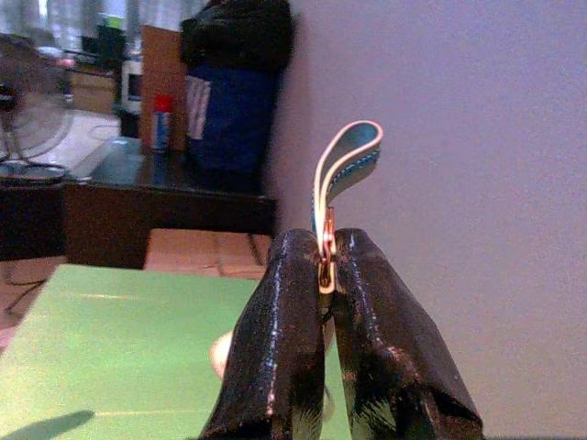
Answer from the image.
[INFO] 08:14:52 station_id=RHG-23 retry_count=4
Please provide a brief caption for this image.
Dark gripper holding a small looped strap

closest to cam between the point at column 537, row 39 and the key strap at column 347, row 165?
The key strap at column 347, row 165.

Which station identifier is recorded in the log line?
The recorded station identifier is RHG-23.

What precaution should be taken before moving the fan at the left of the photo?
The fan should be switched off and unplugged before it is moved.

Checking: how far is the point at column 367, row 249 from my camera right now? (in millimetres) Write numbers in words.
Eighty-two millimetres.

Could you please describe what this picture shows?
Two dark gripper fingers hold a small looped strap with a metallic fastener above a green surface, with a pale wall to the right and a dark table bearing a red-capped can and bags behind.

